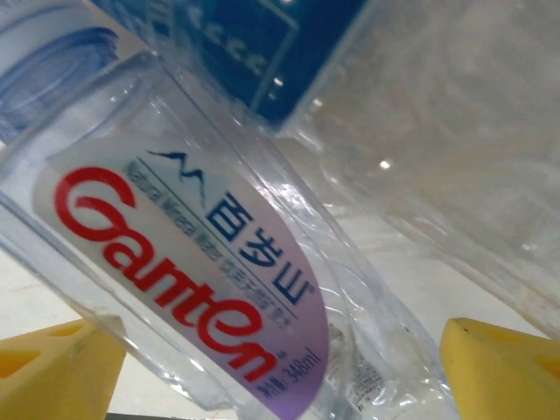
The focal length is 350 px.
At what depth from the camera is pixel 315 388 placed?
67mm

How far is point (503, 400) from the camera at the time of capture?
0.070 meters

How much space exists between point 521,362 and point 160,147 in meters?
0.078

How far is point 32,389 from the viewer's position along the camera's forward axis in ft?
0.203

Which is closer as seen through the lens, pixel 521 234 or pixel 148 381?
pixel 521 234

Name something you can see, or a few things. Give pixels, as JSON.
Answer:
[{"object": "clear Ganten bottle", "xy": [192, 253]}]

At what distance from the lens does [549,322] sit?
116 mm

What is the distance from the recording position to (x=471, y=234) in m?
0.103

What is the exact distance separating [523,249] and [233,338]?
0.093m

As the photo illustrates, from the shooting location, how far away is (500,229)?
0.101 meters

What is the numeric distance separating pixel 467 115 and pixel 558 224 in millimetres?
45

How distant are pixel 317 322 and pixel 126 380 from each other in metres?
0.140

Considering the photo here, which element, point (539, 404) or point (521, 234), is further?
point (521, 234)

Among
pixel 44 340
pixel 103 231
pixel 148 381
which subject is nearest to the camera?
pixel 103 231

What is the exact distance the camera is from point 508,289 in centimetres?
11.1

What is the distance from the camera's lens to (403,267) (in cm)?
11.2

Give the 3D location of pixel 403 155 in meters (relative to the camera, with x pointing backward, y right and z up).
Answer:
(-0.094, 0.034, 0.015)

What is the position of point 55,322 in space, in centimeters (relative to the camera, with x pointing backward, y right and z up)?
(-14.8, -9.7, -4.9)
